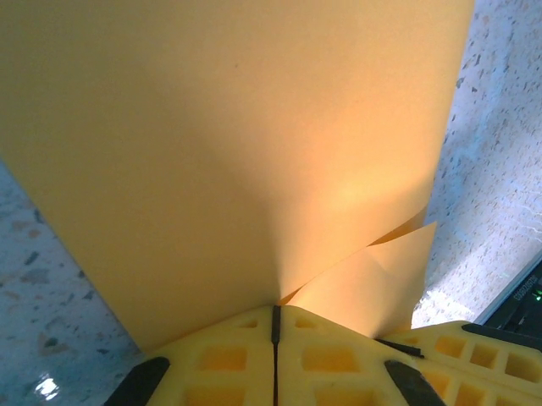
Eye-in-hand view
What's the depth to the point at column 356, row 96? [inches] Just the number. 3.0
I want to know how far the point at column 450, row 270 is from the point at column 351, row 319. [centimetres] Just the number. 9.0
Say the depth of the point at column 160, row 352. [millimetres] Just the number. 65
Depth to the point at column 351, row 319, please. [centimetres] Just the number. 12.1
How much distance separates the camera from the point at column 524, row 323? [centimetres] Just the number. 34.3
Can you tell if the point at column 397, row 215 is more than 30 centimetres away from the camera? no
